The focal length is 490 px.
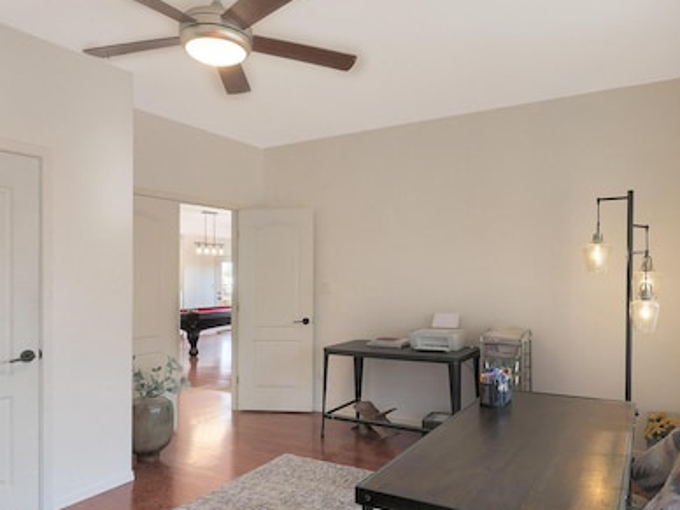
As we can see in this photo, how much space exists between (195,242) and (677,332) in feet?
37.0

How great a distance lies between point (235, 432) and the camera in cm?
427

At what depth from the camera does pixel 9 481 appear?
9.05ft

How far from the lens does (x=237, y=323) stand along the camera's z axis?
5039 mm

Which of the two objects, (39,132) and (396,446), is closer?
(39,132)

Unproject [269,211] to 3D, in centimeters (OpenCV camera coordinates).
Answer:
(-69, -42, 498)

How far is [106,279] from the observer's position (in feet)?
10.6

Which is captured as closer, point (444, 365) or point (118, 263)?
point (118, 263)

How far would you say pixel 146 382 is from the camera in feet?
12.9

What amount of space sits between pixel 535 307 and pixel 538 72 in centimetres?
171

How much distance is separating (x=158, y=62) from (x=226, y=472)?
2756 millimetres

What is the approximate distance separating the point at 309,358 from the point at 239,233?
57.2 inches

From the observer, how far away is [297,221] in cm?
490

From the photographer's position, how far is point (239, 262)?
506 cm

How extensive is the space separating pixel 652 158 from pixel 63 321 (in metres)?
3.99

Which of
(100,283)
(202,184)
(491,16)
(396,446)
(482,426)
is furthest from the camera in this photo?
(202,184)

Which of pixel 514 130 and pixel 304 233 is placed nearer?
pixel 514 130

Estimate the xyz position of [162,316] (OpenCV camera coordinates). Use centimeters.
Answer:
(-160, 57, 458)

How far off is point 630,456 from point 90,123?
3351mm

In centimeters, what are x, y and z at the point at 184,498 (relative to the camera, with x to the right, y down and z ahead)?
(-93, 149, 298)

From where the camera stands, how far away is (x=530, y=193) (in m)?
3.78

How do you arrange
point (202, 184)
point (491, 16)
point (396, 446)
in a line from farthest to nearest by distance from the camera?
point (202, 184) → point (396, 446) → point (491, 16)

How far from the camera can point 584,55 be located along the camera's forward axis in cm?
297
